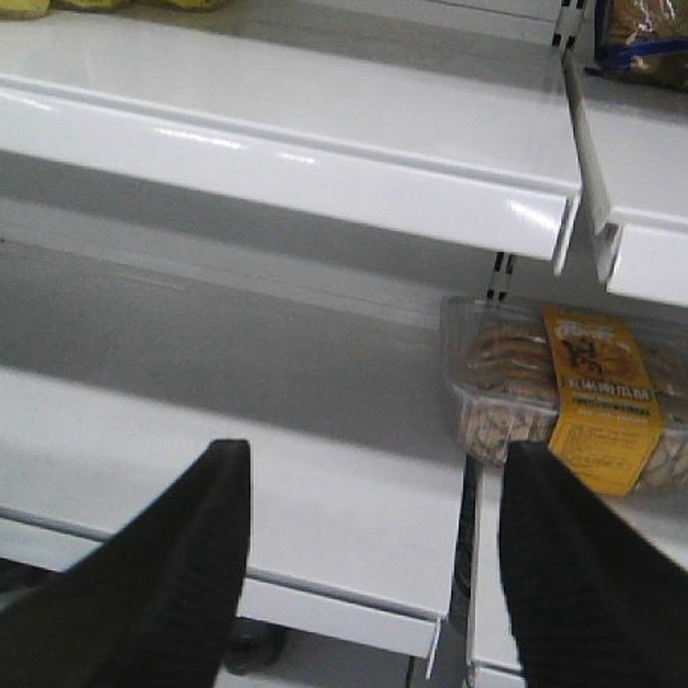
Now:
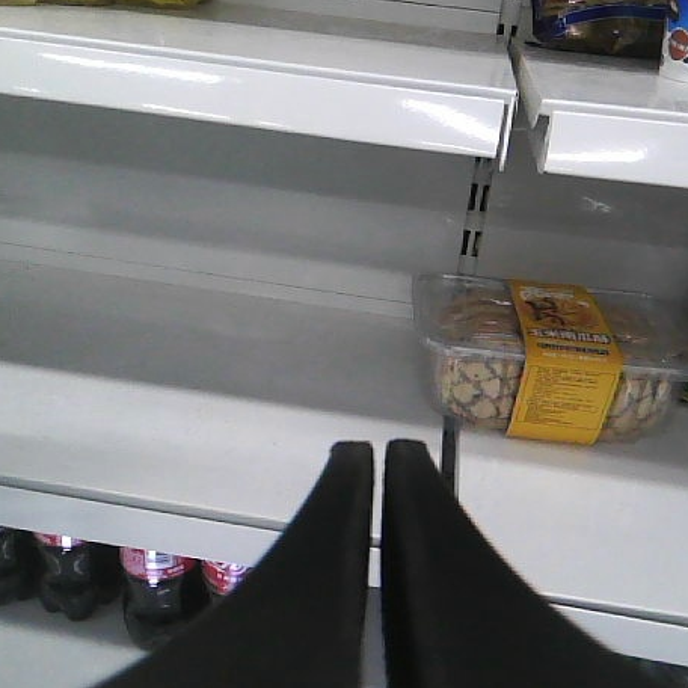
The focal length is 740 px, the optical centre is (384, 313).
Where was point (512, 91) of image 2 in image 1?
[576, 184]
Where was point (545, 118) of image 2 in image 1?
[613, 227]
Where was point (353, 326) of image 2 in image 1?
[376, 338]
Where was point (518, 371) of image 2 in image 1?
[550, 423]
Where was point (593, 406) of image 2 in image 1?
[627, 464]
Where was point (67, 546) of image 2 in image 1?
hidden
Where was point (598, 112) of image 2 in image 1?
[676, 228]
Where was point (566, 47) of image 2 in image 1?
[630, 79]
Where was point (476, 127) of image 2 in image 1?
[534, 223]
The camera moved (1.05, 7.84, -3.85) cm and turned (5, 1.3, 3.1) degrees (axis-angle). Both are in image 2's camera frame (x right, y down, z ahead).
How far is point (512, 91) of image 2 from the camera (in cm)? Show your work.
Same point in image 1: (576, 184)
Lens distortion: small
Corrected for the turn = (576, 184) rotated by (-5, -1.3, -3.1) degrees = (551, 241)
Parallax in y = 241 − 91 = 150 px
Pixels from centre = 241 − 313 = -72 px
Depth = (focal length × move down − pixels from centre × move ahead) / parallax = (740 × 7.84 − (-72) × (-3.85)) / 150 = (5801.6 − 277.2) / 150 = 5524.4 / 150 = 36.8 cm
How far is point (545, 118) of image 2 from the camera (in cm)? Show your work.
Same point in image 1: (613, 227)
Lens distortion: small
Corrected for the turn = (613, 227) rotated by (-5, -1.3, -3.1) degrees = (590, 281)
Parallax in y = 281 − 118 = 163 px
Pixels from centre = 281 − 313 = -32 px
Depth = (focal length × move down − pixels from centre × move ahead) / parallax = (740 × 7.84 − (-32) × (-3.85)) / 163 = (5801.6 − 123.2) / 163 = 5678.4 / 163 = 34.8 cm
